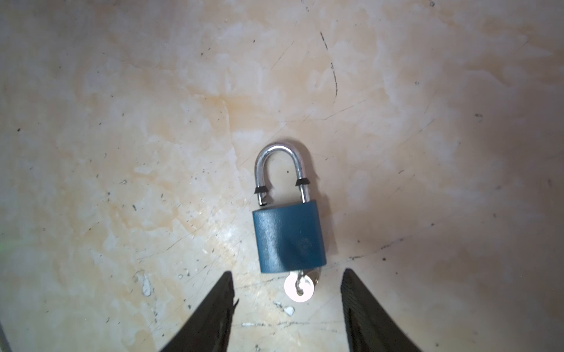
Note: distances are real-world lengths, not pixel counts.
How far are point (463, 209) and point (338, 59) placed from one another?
12.3 centimetres

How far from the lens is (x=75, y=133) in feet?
0.602

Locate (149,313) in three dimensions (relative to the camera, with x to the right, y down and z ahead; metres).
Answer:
(-0.110, 0.107, 0.159)

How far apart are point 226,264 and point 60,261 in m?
0.163

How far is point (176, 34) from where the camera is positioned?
16.9 cm

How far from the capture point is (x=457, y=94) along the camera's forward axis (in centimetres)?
12.7

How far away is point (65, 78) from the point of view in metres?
0.189

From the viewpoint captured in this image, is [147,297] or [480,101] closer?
[480,101]

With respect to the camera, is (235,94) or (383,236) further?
(235,94)

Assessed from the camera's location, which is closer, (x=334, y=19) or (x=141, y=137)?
(x=334, y=19)

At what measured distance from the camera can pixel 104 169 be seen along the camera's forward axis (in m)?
0.175

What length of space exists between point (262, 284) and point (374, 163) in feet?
0.370

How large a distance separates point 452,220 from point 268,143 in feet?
0.423

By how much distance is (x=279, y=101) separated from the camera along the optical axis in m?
0.149

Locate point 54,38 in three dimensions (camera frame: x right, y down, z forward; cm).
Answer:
(-22.8, -12.3, 19.5)

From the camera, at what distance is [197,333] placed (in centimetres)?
6.7

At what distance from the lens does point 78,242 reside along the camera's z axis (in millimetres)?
176
